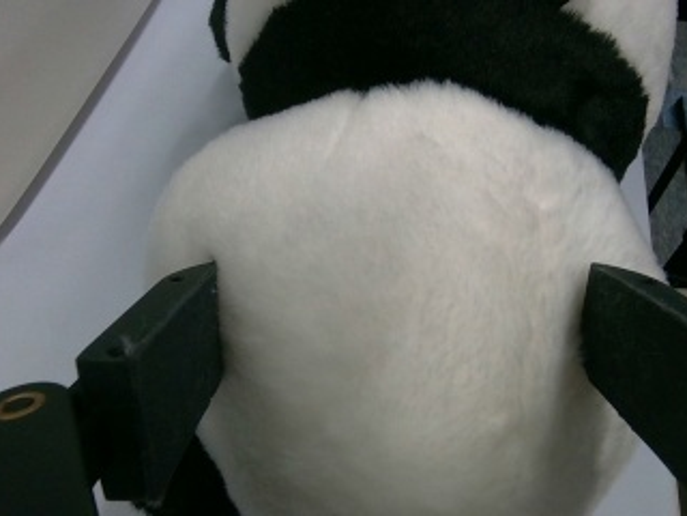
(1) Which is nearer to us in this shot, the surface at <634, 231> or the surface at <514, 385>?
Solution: the surface at <514, 385>
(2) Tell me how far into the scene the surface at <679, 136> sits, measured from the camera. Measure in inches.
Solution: about 47.1 inches
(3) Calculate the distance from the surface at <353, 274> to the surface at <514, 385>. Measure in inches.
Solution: about 1.3 inches
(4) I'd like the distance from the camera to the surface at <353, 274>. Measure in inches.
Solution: about 3.1 inches
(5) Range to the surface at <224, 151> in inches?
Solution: about 3.7 inches
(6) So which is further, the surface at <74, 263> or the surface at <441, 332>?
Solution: the surface at <74, 263>
